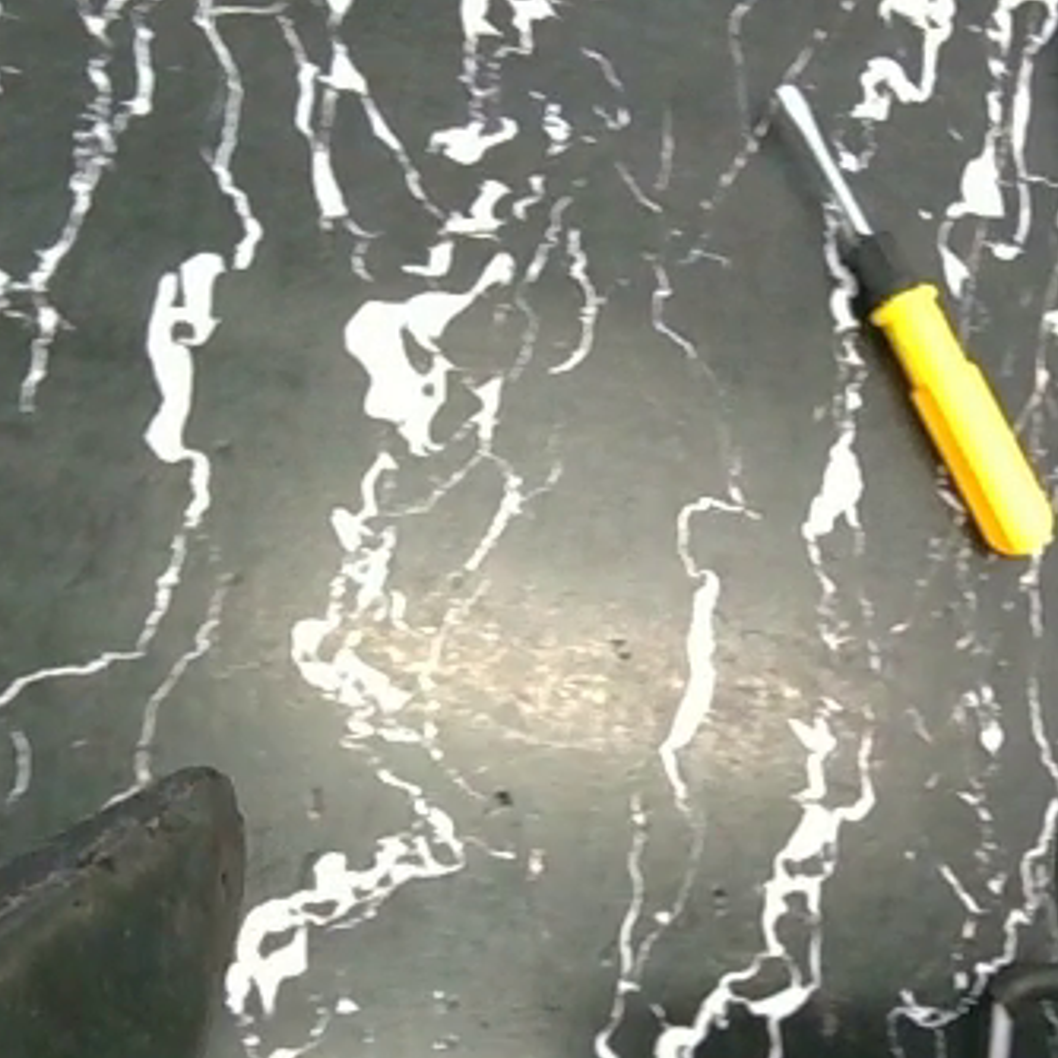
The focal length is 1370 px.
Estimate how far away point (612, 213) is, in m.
0.371
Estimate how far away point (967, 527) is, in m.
0.400
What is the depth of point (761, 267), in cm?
38.5
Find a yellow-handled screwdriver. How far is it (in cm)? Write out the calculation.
Pixel: (955, 403)
Edge pixels: (791, 86), (1033, 553)
Span in pixels = √((1033 − 791)² + (553 − 86)²) = 526 px
Actual span ≈ 14.9 cm
Depth = focal length × actual span ÷ span in pixels = 1370 × 14.9 ÷ 526 = 38.8 cm
